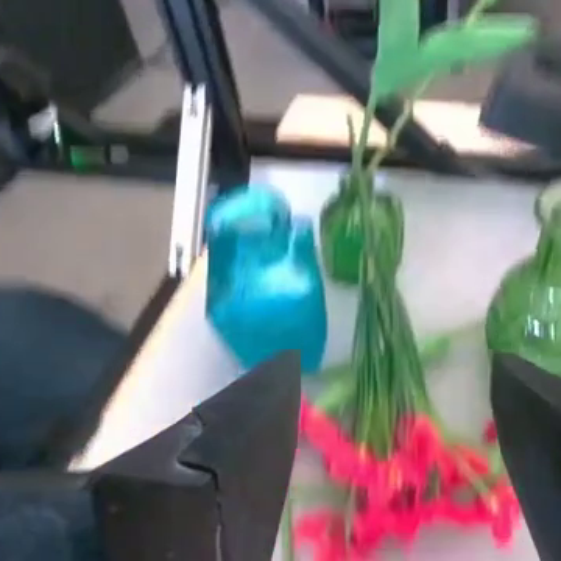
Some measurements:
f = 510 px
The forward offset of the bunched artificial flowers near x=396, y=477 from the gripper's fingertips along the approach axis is 11 cm.
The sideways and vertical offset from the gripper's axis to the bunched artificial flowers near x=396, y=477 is 1 cm to the right and 12 cm down.
